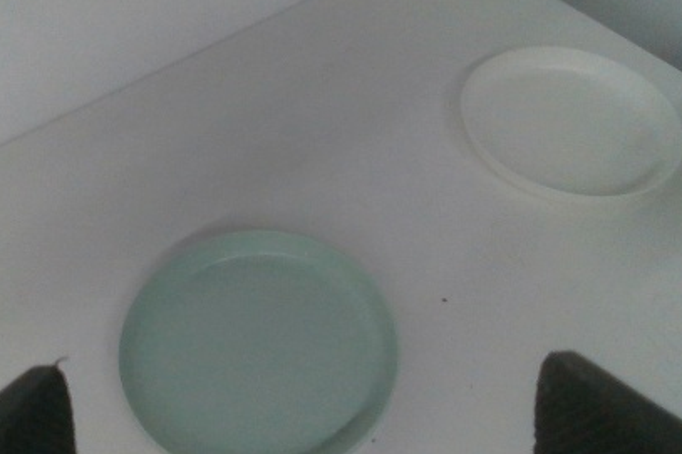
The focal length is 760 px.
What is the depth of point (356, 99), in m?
0.727
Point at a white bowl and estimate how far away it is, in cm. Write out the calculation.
Position in the image: (568, 123)
Endpoints: (461, 122), (679, 122)
Size in the image = 679 - 461 = 218 px
True size: about 18.8 cm
Depth = focal length * true size / size in the image = 760 * 18.8 / 218 = 65.5 cm
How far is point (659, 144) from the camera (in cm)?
66.2
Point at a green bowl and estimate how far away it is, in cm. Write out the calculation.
Position in the image: (257, 350)
Endpoints: (119, 355), (396, 355)
Size in the image = 396 - 119 = 277 px
True size: about 19.1 cm
Depth = focal length * true size / size in the image = 760 * 19.1 / 277 = 52.4 cm
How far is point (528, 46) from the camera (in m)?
0.731
